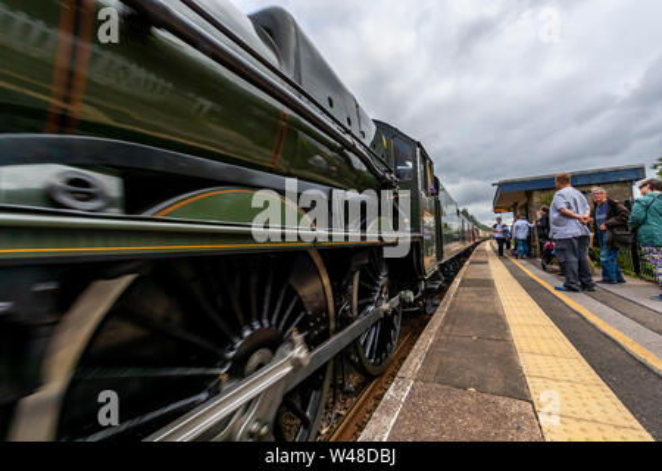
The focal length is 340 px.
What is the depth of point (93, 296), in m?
1.052
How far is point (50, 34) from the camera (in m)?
1.121
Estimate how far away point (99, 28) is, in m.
1.214
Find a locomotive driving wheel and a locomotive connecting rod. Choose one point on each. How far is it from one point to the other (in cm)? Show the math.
Locomotive driving wheel: at (181, 351), depth ≈ 154.0 cm
Locomotive connecting rod: at (267, 384), depth ≈ 147.0 cm
Difference in the image plane ≈ 42.2 cm
Depth difference = 154.0 - 147.0 = 7.0 cm
Total distance = √(difference in the image plane² + depth difference²) = √(42.2² + 7.0²) = 42.8 cm
